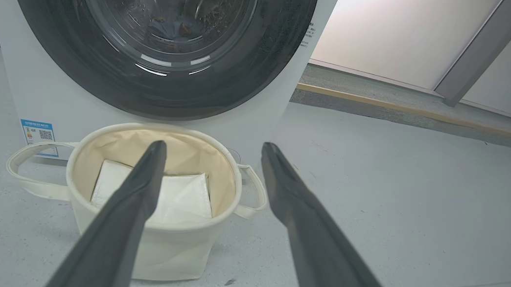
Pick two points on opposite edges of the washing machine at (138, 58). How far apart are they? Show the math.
Physical size ≈ 60.0 cm
Endpoints: (4, 58), (308, 58)
Size in the image = 308 - 4 = 304 px
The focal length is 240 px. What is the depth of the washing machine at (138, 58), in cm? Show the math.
Depth = focal length · physical size / size in the image = 240 · 60.0 / 304 = 47.4 cm
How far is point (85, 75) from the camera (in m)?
0.445
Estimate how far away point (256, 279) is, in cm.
52.8
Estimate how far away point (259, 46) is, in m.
0.449
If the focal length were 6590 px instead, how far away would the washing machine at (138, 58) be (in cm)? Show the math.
Depth = focal length · physical size / size in the image = 6590 · 60.0 / 304 = 1300.7 cm
